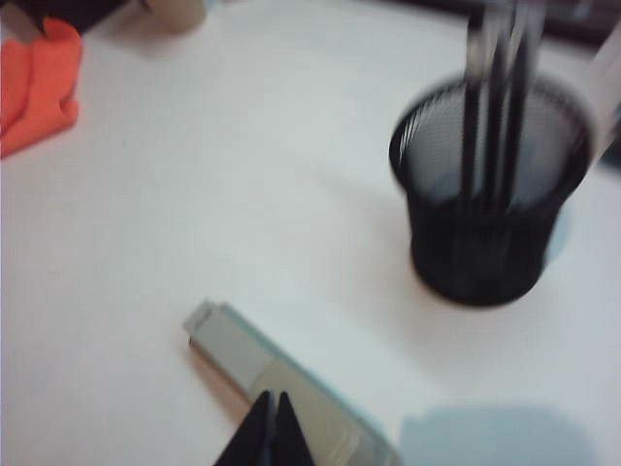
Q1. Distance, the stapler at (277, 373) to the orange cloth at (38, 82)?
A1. Looks like 52.3 centimeters.

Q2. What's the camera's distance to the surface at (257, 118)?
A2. It's 42.1 centimeters away.

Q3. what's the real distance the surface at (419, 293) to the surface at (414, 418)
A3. roughly 7.6 centimeters

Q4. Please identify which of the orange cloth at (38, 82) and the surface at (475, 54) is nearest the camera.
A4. the surface at (475, 54)

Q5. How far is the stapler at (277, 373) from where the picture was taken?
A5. Close to 23.4 centimeters.

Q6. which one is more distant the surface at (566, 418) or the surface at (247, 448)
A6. I think the surface at (566, 418).

